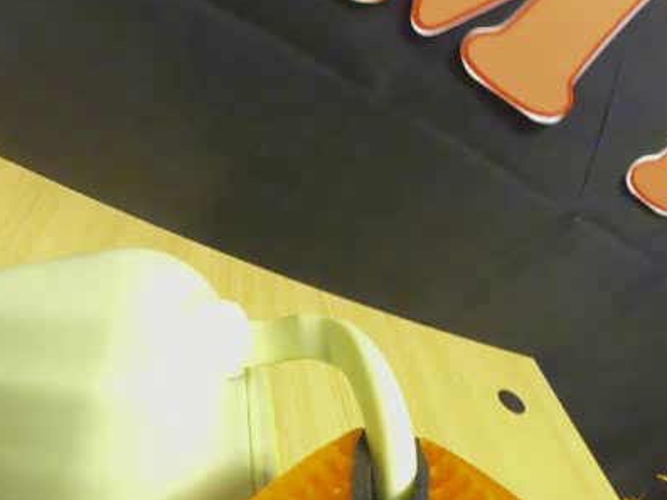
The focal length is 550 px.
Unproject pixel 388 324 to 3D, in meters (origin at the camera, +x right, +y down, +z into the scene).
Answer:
(0.080, 0.126, 0.793)

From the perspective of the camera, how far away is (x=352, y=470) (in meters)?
0.118

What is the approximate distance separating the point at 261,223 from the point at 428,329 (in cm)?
34.4

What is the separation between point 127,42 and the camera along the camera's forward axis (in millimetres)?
494

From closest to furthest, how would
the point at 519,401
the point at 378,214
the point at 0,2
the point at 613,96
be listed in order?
1. the point at 0,2
2. the point at 613,96
3. the point at 378,214
4. the point at 519,401

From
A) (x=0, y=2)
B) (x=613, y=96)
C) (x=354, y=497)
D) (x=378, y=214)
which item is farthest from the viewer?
(x=378, y=214)

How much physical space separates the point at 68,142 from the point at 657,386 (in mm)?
1250

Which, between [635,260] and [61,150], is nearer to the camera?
[61,150]

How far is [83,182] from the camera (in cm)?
62.4

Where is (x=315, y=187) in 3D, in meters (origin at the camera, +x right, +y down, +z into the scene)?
(-0.022, -0.083, 0.634)

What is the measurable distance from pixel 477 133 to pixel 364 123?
5.15 inches

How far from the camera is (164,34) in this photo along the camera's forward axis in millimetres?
490

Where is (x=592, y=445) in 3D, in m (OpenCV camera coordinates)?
(0.659, 0.603, 1.222)

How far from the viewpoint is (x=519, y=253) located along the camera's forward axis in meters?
0.721

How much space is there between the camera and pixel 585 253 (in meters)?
0.727

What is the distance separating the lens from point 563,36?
493 millimetres

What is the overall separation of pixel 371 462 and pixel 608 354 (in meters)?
0.963

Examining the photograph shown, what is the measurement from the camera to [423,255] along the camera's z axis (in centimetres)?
71.6

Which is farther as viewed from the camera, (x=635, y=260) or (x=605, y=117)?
(x=635, y=260)

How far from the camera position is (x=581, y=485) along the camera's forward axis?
682 mm

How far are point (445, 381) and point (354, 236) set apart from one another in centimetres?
28.1

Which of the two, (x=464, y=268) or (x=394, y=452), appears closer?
(x=394, y=452)

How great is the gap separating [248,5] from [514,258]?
1.678 feet
